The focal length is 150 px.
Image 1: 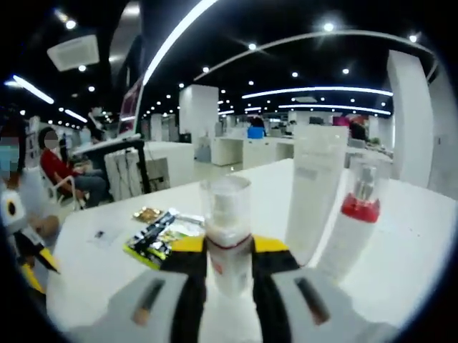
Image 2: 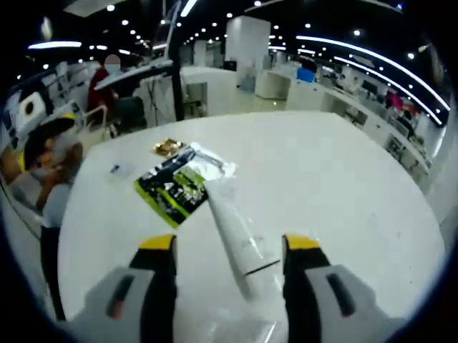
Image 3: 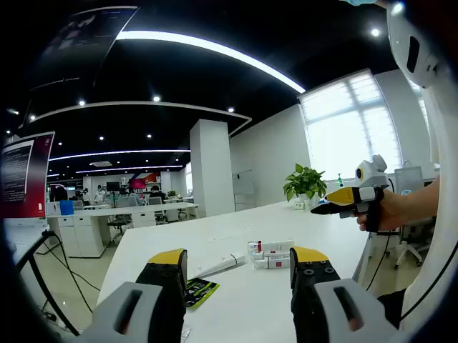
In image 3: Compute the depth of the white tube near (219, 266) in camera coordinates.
1.2 feet
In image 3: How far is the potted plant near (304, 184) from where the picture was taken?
3.3 feet
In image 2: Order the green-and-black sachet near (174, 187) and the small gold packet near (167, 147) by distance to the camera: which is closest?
the green-and-black sachet
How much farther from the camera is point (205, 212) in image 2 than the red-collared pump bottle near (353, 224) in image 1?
0.4 feet
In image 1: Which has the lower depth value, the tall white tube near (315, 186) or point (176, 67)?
the tall white tube near (315, 186)
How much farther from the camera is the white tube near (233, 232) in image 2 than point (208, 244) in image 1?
0.3 feet
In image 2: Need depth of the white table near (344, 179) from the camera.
0.9 feet
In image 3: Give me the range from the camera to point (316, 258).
0.3 feet
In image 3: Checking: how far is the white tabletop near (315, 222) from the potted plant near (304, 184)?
1.2 feet
